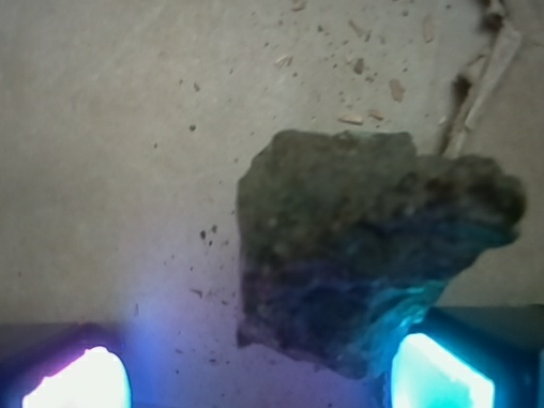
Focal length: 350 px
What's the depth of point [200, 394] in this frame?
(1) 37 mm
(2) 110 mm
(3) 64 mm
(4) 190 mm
(3) 64 mm
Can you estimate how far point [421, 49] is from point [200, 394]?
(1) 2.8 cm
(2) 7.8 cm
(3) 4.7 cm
(2) 7.8 cm
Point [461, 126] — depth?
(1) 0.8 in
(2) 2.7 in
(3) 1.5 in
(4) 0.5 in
(2) 2.7 in
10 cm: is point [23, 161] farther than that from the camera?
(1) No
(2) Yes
(1) No
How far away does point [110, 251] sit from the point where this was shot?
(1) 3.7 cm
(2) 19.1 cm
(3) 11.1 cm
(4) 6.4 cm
(4) 6.4 cm
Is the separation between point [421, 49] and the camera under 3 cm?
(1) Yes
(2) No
(2) No
